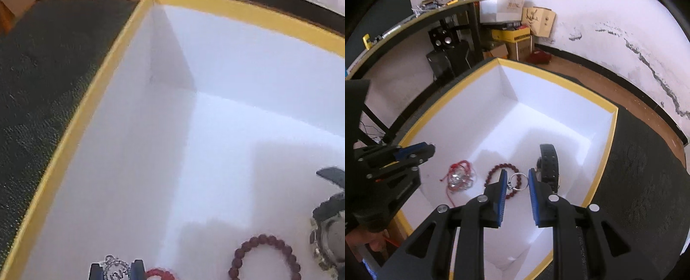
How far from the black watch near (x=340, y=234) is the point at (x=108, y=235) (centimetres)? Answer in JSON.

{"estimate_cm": 17.6}

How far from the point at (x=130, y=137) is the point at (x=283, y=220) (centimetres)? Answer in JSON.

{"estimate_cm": 14.3}

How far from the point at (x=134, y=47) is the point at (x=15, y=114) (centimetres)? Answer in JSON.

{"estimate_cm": 14.4}

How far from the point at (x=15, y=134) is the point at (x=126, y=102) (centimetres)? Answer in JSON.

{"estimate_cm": 11.7}

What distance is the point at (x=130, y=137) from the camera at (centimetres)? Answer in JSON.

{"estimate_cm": 24.9}

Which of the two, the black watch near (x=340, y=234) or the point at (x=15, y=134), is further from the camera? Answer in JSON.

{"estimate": "point at (x=15, y=134)"}

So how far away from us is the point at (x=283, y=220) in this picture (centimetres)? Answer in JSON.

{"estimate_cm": 22.5}

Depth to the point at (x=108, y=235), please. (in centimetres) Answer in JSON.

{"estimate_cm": 20.0}

